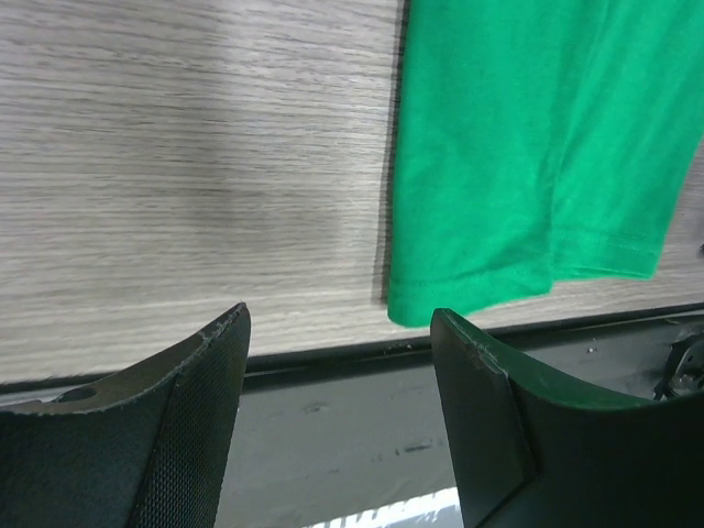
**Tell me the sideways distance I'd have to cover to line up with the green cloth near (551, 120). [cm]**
9.3 cm to the right

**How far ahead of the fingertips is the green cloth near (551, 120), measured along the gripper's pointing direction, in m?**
0.090 m

